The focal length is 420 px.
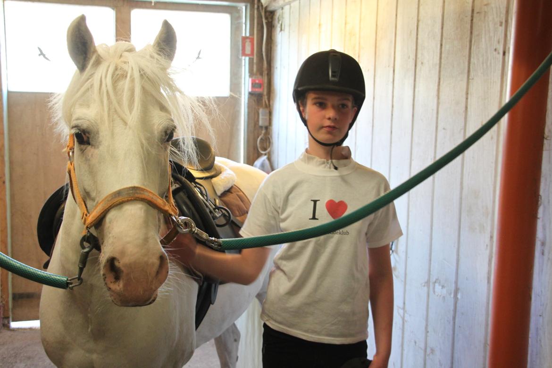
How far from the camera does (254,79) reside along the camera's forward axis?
331 centimetres

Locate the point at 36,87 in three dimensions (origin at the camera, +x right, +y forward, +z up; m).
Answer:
(-1.75, 3.08, 0.70)

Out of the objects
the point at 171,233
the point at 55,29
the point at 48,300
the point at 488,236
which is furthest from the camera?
the point at 55,29

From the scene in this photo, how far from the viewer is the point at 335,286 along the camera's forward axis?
963 mm

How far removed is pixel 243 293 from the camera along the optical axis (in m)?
1.67

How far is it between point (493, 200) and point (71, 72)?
1.22 meters

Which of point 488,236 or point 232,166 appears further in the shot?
point 232,166

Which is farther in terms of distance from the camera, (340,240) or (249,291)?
(249,291)

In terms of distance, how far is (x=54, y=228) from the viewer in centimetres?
130

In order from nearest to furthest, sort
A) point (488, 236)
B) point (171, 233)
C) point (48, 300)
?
point (171, 233), point (48, 300), point (488, 236)

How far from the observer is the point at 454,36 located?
1444 mm

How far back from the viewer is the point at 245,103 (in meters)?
3.40

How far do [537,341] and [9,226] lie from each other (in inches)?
130

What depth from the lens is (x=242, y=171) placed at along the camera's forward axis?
2201 millimetres

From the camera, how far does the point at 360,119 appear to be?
2.14 metres

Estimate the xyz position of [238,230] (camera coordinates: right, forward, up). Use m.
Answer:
(-0.15, 1.65, -0.18)

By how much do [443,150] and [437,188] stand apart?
0.46 ft

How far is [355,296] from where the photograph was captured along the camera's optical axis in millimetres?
973

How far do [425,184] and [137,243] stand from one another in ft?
3.95

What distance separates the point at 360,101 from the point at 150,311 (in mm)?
745

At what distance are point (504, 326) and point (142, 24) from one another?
3.07 metres

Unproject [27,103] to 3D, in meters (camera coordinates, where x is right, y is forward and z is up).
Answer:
(-1.80, 3.06, 0.59)

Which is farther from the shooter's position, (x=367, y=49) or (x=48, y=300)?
(x=367, y=49)
